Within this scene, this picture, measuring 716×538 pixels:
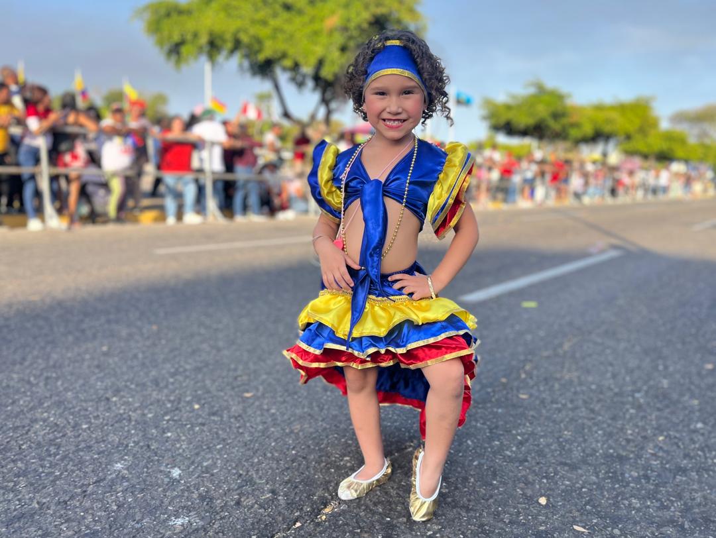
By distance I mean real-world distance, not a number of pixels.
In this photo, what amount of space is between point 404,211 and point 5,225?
9066mm

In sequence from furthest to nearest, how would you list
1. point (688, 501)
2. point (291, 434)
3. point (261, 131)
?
point (261, 131)
point (291, 434)
point (688, 501)

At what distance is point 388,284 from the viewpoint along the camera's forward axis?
1913 mm

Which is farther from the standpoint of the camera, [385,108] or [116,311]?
[116,311]

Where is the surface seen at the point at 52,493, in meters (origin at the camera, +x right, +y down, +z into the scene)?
(-0.99, 0.73, 1.94)

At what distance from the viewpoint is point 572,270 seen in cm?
668

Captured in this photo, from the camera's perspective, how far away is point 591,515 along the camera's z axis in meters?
1.94

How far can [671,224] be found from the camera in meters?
13.9

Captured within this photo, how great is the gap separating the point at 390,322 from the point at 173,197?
30.7ft

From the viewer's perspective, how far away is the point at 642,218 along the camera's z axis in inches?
618

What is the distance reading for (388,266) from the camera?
6.35 feet

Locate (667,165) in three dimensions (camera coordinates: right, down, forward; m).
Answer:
(26.99, -8.98, 52.19)

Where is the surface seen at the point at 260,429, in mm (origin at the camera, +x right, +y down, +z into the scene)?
(-405, 667, 2496)

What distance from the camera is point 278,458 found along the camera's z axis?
2250 millimetres

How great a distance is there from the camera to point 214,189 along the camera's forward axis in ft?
37.7

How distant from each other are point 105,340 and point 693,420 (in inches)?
126

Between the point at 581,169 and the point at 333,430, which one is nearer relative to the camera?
the point at 333,430

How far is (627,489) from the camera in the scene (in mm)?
2127

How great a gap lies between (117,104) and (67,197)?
1.63 meters

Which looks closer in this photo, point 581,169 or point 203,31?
point 203,31

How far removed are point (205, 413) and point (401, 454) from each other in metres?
0.89

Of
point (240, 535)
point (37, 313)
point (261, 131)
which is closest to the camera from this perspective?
point (240, 535)

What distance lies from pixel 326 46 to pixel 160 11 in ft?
20.9
